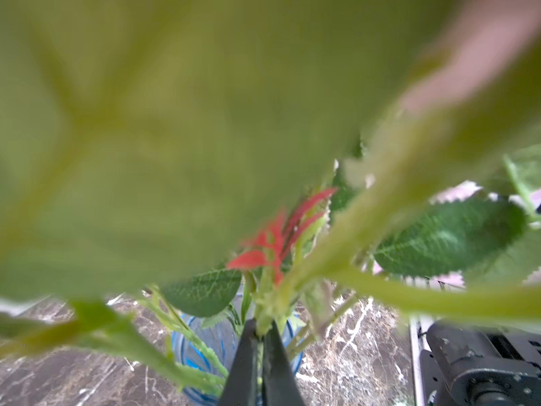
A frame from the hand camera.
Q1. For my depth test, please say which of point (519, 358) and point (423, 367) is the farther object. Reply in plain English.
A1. Point (423, 367) lies farther out.

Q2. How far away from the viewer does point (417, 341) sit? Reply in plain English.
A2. Close to 426 millimeters.

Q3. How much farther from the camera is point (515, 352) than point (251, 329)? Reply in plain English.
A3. It's 169 millimeters deeper.

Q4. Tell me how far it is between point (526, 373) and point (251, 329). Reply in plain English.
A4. 313 millimeters or so.

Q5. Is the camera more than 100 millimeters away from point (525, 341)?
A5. yes

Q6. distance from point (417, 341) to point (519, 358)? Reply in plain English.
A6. Approximately 198 millimeters.

